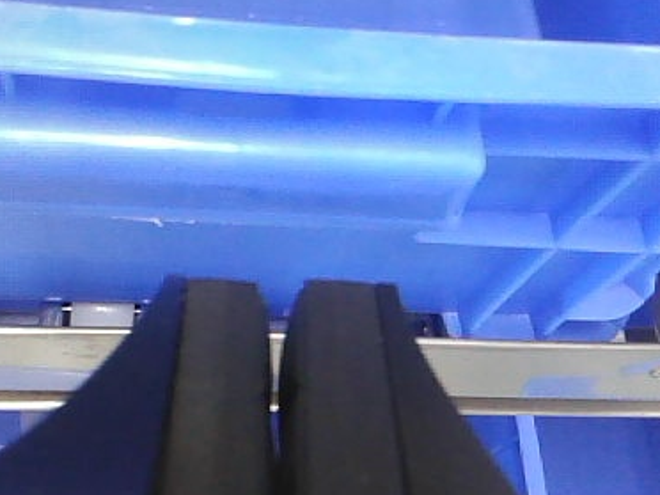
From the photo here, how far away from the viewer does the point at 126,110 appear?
168 mm

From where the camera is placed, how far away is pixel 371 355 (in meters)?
0.106

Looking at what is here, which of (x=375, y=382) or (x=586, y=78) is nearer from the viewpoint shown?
(x=375, y=382)

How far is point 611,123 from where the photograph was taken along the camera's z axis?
19.2cm

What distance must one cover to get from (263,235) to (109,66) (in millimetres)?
99

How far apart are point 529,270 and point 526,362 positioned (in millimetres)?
74

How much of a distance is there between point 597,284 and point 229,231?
110mm

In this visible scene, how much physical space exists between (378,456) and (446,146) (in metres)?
0.102

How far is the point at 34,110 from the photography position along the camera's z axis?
0.537 ft

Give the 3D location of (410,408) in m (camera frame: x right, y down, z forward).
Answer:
(0.008, 0.017, 0.097)

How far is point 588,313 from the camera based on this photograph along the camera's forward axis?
299 mm

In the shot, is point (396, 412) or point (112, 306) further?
point (112, 306)

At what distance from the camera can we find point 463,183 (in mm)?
186

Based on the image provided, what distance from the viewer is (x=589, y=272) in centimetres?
26.7

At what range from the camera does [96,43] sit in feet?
0.499

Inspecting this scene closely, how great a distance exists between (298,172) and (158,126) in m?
0.030

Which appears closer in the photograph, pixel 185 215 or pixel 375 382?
pixel 375 382

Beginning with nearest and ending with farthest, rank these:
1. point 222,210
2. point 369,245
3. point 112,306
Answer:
point 222,210 < point 369,245 < point 112,306

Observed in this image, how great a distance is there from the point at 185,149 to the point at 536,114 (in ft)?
0.243

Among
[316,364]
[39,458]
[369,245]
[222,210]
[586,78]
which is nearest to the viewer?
[39,458]

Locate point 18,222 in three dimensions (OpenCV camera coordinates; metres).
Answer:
(-0.084, -0.006, 0.231)

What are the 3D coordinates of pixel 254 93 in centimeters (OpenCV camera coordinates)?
(-1.5, -3.1, 17.4)

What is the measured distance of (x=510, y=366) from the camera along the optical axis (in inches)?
12.54
